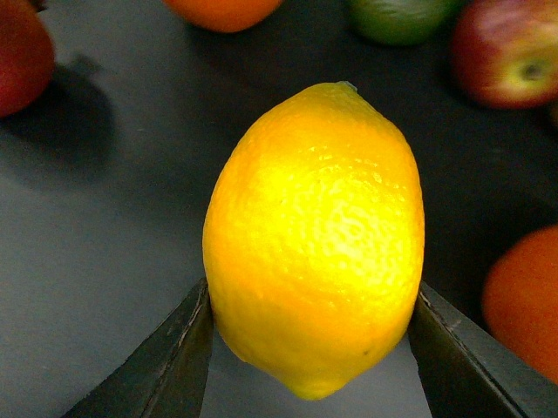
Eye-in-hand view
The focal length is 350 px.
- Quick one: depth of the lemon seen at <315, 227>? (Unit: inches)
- 2.9 inches.
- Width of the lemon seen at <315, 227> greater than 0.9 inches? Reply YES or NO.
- YES.
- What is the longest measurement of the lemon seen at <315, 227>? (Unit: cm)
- 8.5 centimeters.
